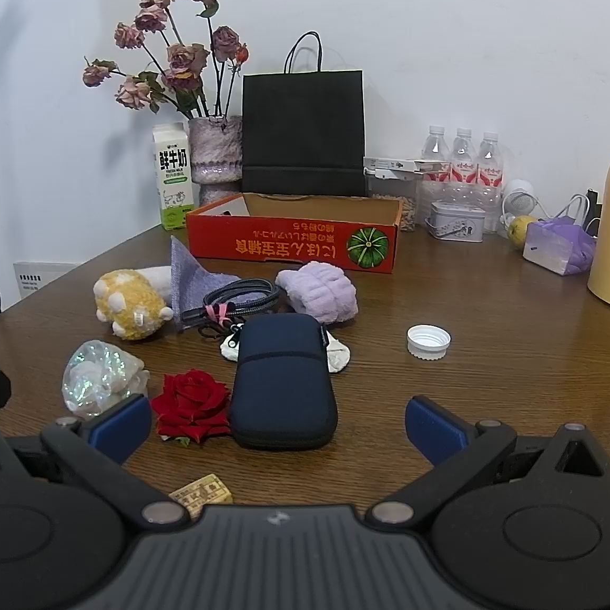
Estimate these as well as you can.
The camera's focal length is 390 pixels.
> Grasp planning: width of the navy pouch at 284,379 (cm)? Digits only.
6.9
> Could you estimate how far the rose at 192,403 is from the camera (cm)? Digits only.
24.8
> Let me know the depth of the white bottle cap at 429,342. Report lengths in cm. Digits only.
33.8
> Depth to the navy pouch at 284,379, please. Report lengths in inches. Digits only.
10.6
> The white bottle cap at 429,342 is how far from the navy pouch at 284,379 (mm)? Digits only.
150
